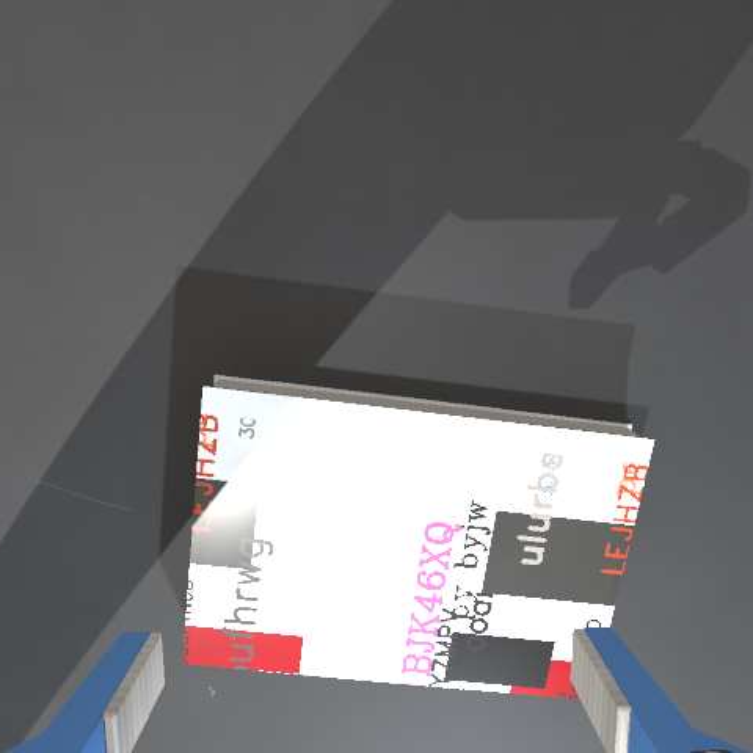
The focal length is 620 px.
Gripper-to-spot at (709,90) alignment offset, please. Tell me briefly.
Answer: The offset is 0.130 metres right and 0.141 metres up.
Moving forward 0.075 metres along where it's aimed, does the hand stay short of the book?
Answer: yes
Tool tip moves 0.075 metres along its heading. Still short of the spot at (308,32) afterwards?
Answer: yes
